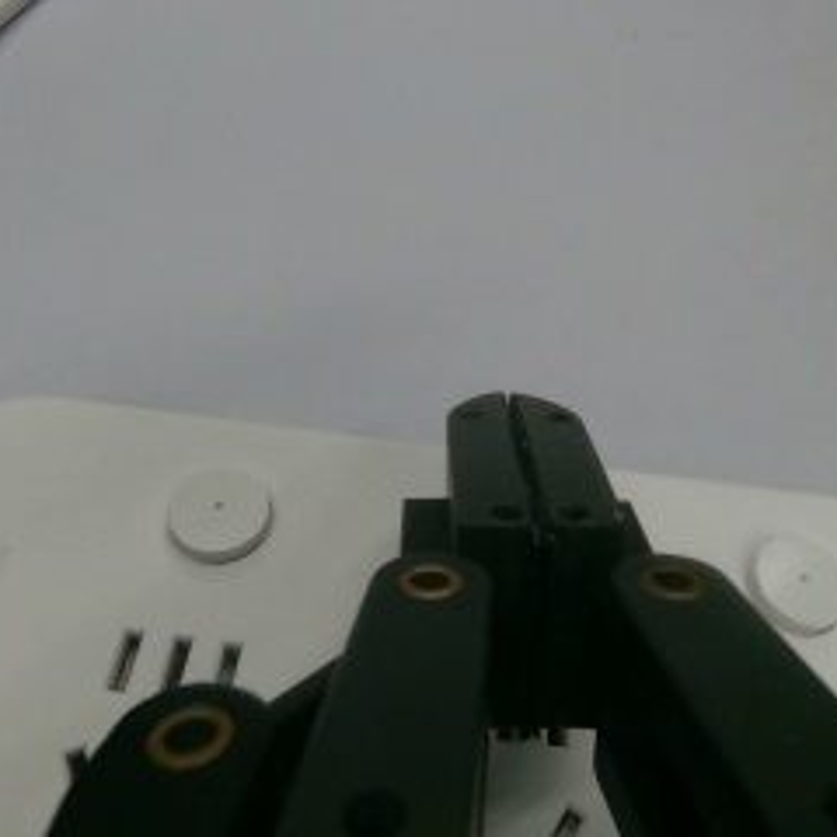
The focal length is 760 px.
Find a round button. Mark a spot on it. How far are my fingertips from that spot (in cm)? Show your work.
Where the fingertips would meet: at (494, 469), depth ≈ 11.4 cm
Round button: at (221, 514), depth ≈ 10.6 cm
Ahead = object depth - fingertip depth = 10.6 - 11.4 = -0.8 cm
Right of the fingertips ≈ -3.9 cm
Down from the fingertips ≈ 0.6 cm
Straight-line distance = √(ahead² + right² + down²) = √((-0.8)² + (-3.9)² + 0.6²) = 4.0 cm
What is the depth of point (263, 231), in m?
0.192
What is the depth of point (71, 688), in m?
0.093
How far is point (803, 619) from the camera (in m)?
0.105
